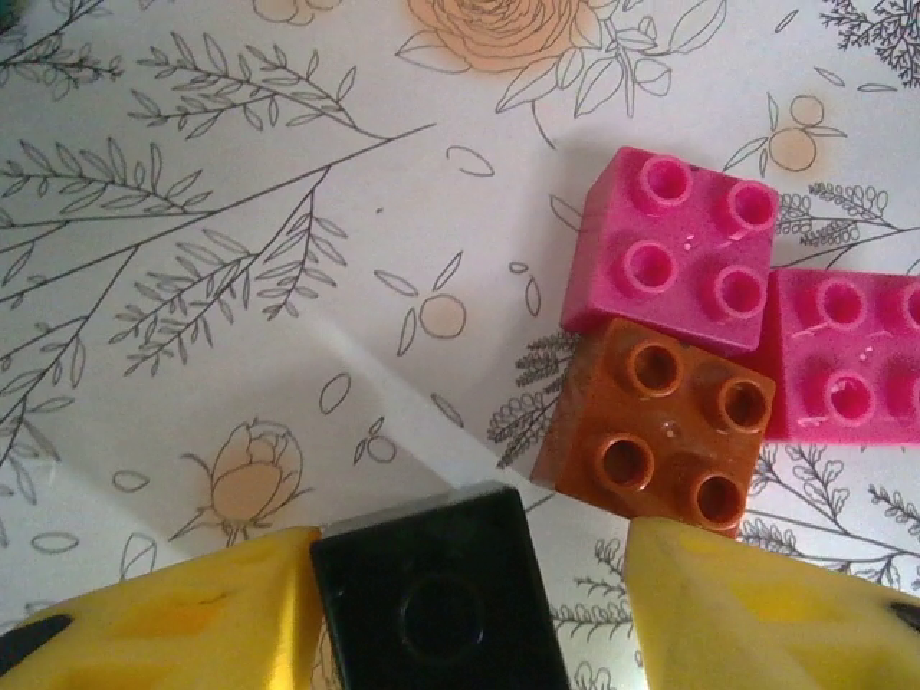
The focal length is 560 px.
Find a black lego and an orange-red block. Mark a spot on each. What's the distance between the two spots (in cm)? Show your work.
Black lego: at (433, 604), depth ~ 8.0 cm
Orange-red block: at (661, 423), depth ~ 9.3 cm
Gap in the image plane ~ 4.4 cm
Depth gap = 9.3 - 8.0 = 1.3 cm
Straight-line distance = sqrt(gap in the image plane**2 + depth gap**2) = sqrt(4.4**2 + 1.3**2) = 4.6 cm
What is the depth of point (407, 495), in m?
0.105
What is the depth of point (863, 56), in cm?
13.3
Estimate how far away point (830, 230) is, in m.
0.124
